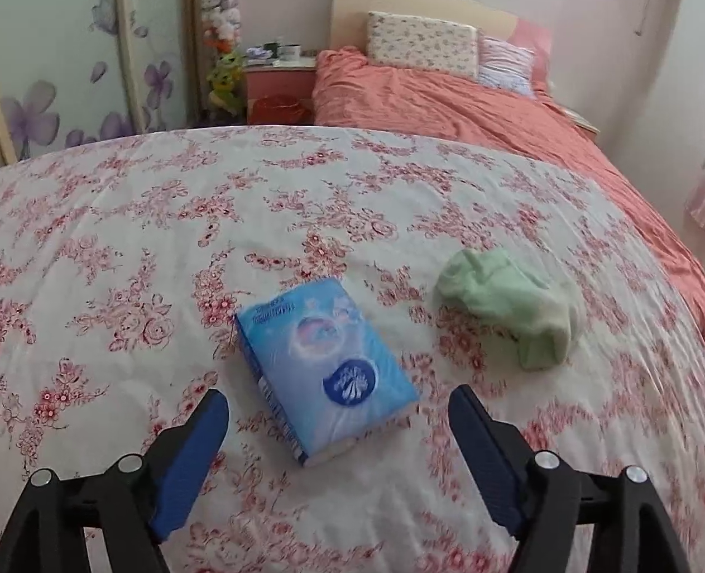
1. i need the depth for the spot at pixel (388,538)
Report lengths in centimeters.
The depth is 10.5 cm.
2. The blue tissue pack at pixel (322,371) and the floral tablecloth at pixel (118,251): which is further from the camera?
It's the floral tablecloth.
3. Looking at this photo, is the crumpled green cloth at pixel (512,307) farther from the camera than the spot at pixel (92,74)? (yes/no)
No.
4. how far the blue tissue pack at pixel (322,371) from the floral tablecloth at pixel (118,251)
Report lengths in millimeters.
Roughly 163 mm in a straight line.
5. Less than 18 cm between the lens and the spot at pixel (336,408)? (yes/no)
Yes.
